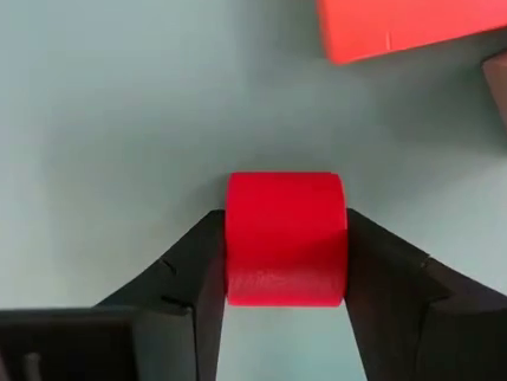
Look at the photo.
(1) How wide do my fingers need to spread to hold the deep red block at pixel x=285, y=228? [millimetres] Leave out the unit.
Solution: 27
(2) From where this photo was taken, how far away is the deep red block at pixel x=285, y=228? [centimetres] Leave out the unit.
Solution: 8.8
